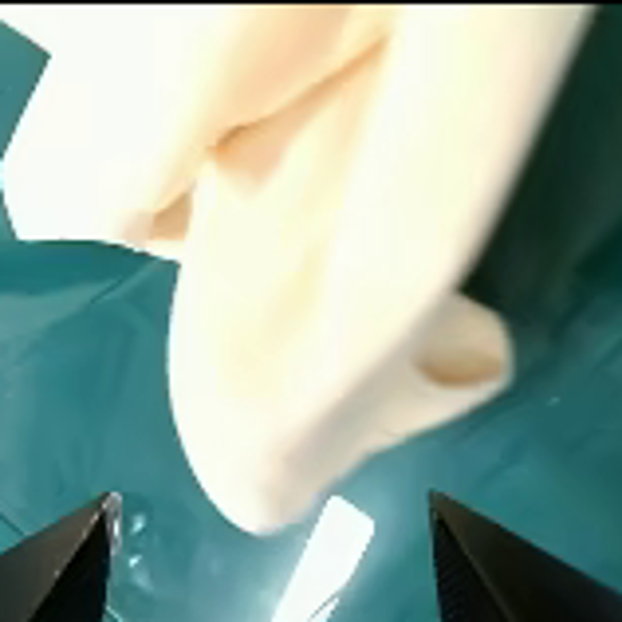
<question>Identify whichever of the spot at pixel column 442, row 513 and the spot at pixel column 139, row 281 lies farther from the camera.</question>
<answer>The spot at pixel column 139, row 281</answer>
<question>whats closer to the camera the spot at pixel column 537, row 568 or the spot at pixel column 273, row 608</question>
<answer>The spot at pixel column 537, row 568</answer>
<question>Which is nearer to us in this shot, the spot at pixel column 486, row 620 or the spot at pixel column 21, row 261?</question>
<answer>The spot at pixel column 486, row 620</answer>
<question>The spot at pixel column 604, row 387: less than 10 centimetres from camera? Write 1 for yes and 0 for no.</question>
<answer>0</answer>
